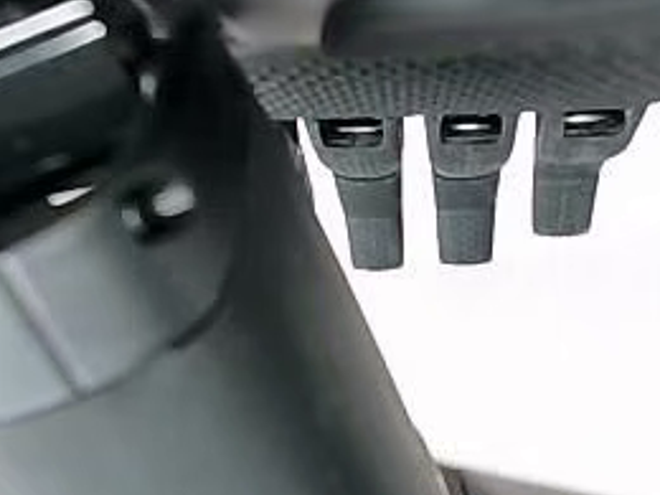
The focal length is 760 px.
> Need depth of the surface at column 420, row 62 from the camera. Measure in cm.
approximately 8 cm
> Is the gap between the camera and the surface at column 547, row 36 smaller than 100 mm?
yes
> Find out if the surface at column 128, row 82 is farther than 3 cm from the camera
yes
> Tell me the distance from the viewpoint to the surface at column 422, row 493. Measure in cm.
approximately 7 cm
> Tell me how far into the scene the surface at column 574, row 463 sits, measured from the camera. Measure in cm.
approximately 67 cm
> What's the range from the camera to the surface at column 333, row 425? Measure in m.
approximately 0.06 m
